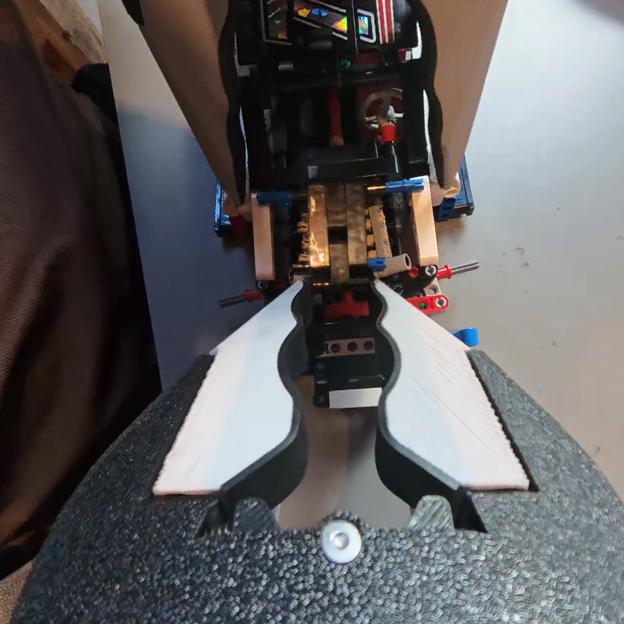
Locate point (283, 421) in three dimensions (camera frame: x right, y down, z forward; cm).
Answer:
(-0.5, 2.4, 7.6)

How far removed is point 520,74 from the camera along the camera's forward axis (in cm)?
20.2

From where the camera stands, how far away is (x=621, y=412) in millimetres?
159

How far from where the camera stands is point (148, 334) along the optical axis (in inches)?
8.82

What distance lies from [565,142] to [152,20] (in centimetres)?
21.1

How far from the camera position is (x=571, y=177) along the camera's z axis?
7.32 inches

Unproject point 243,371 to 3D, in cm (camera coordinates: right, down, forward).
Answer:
(-1.7, 1.5, 9.1)

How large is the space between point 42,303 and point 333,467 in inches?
6.40

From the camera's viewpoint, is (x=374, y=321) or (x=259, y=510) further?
(x=374, y=321)

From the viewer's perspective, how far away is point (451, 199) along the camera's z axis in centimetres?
17.0

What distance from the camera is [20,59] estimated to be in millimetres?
197

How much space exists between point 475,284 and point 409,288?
4.7 centimetres

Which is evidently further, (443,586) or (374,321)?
(374,321)

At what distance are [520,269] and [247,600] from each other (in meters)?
0.192

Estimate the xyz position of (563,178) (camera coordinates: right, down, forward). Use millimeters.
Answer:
(144, -76, 186)

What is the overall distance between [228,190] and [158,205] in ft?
0.316

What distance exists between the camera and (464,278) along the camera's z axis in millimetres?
184

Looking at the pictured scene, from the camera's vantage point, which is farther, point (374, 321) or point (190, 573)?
point (374, 321)

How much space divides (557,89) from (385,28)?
134mm

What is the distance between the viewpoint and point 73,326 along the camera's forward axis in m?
0.192

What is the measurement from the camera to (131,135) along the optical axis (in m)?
0.231
